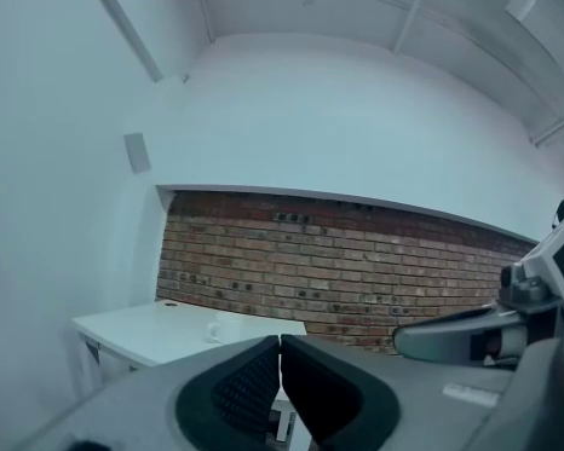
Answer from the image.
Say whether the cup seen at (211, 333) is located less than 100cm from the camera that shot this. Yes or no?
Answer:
yes
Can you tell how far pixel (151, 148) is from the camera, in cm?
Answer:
about 85.7cm
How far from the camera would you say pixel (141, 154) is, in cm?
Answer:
about 82.2cm
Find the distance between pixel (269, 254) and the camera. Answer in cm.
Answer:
about 95.5cm
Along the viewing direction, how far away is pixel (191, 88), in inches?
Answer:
about 42.7in
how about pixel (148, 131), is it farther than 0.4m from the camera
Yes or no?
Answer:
yes
